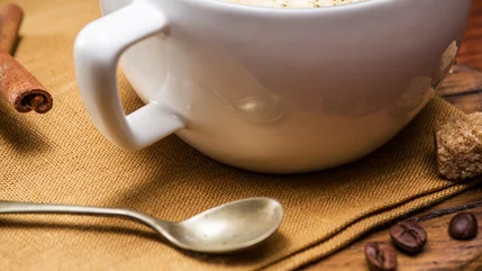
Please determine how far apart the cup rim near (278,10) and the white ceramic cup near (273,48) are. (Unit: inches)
0.4 inches
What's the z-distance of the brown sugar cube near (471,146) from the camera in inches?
14.7 inches
